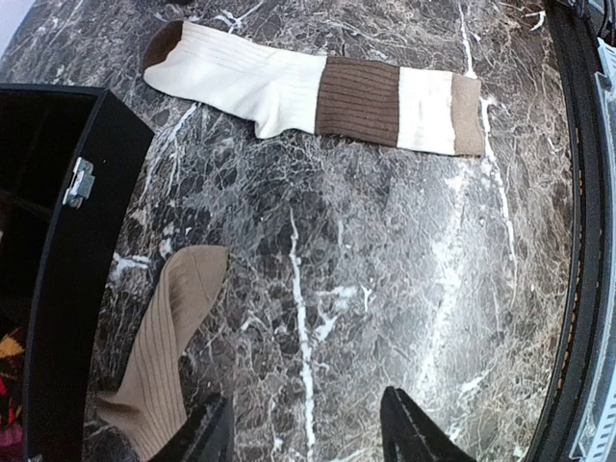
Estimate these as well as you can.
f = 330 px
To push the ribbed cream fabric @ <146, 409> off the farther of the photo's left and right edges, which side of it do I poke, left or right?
Left.

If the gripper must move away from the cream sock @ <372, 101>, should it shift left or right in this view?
Left.

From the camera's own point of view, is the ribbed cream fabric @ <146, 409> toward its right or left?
Left.

